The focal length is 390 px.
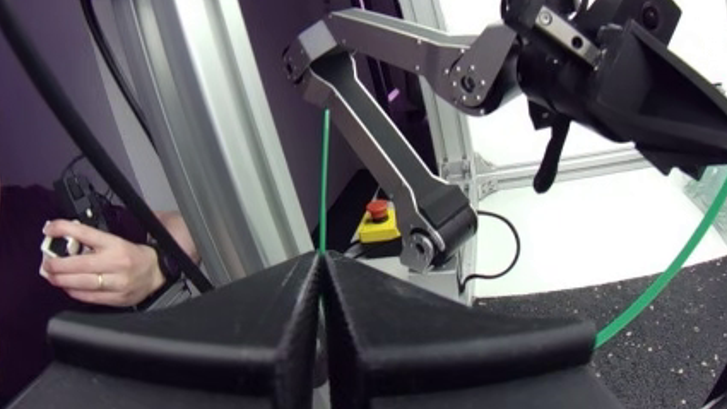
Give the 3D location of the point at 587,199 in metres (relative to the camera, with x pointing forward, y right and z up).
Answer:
(0.648, 0.423, -0.002)

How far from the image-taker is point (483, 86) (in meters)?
0.256

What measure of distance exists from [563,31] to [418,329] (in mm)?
156

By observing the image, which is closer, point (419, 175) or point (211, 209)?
point (211, 209)

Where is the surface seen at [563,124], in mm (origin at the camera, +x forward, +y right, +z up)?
(226, 131, 48)

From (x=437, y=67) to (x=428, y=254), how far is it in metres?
0.196

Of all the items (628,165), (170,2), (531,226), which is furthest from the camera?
(628,165)

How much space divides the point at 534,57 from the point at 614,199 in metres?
0.534

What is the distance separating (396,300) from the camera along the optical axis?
2.61 inches

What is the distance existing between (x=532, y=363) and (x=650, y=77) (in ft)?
0.532

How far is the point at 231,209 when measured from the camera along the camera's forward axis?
113 millimetres

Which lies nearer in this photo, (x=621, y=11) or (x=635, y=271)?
(x=621, y=11)

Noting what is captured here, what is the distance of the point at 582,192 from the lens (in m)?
0.675

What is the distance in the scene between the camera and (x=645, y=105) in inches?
5.41

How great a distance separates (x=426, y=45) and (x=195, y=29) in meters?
0.222

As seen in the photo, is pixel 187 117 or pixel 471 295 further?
pixel 471 295

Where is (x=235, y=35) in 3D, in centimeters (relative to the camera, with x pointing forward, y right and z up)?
(10.7, -3.9, 5.2)

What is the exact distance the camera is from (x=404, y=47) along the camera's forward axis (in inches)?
11.62

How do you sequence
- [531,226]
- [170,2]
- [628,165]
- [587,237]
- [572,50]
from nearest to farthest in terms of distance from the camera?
1. [170,2]
2. [572,50]
3. [587,237]
4. [531,226]
5. [628,165]

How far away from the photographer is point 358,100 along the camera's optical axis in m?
0.410

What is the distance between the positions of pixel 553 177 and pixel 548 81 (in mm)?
71

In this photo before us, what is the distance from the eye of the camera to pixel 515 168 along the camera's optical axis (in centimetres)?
77.4

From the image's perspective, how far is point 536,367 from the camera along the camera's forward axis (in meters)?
0.042
